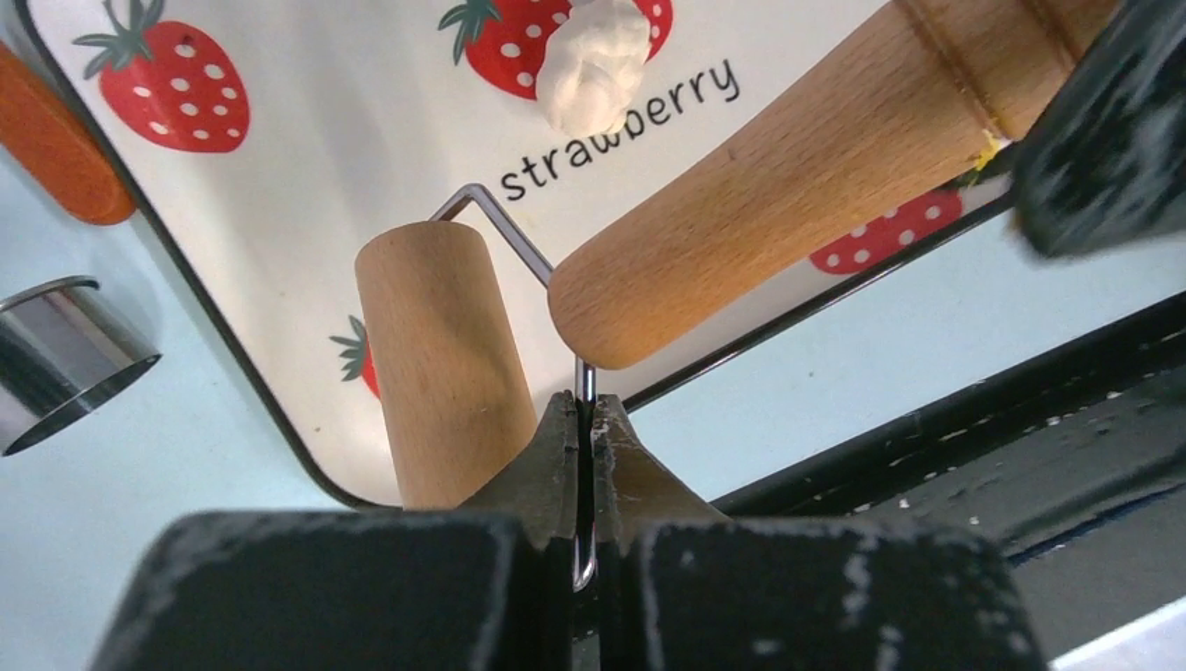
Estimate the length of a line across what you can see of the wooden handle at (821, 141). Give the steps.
True span ≈ 2.6 cm
Opposite edges: (789, 90), (870, 218)
Span in pixels = √((870 - 789)² + (218 - 90)²) = 151 px
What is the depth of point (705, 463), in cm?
27.5
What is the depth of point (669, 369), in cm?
26.2
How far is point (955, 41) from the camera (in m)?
0.086
